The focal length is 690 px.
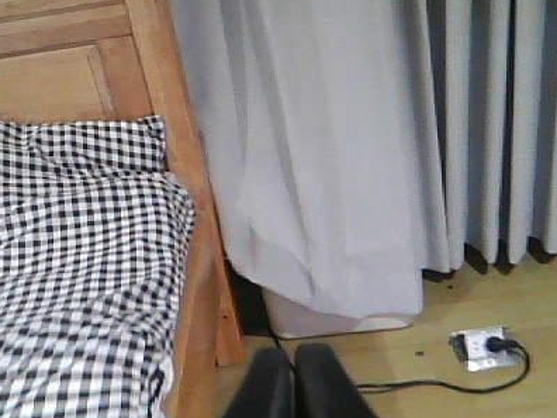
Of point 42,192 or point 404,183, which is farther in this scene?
point 404,183

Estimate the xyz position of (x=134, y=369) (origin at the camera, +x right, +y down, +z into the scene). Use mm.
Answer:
(-153, 171, 744)

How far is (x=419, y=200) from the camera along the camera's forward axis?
1.575 metres

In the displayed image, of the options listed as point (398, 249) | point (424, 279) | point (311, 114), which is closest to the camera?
point (311, 114)

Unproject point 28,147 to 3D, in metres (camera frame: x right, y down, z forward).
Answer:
(-0.428, -0.106, 1.212)

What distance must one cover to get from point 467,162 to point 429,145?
4.71 inches

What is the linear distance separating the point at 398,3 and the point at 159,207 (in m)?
0.649

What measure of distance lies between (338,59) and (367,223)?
337mm

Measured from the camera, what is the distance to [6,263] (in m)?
1.023

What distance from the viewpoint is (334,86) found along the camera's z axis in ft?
4.402

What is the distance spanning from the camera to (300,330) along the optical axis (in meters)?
1.562

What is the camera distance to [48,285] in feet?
3.140

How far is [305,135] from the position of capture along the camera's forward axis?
1.340 m

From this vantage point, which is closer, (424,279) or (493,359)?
(493,359)

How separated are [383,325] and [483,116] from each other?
51.1 centimetres

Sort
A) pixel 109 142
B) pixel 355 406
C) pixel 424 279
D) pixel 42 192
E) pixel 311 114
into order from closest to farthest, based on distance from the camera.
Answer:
pixel 355 406 → pixel 42 192 → pixel 109 142 → pixel 311 114 → pixel 424 279

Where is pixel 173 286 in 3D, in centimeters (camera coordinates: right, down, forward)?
(-14.6, 10.8, 97.8)

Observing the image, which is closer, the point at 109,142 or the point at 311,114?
the point at 109,142

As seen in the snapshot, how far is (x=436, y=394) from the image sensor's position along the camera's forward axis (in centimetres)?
138.8

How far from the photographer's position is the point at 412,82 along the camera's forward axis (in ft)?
4.758

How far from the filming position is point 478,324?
1.550 metres

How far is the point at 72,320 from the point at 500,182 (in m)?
1.073

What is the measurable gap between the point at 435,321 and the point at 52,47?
3.230 feet
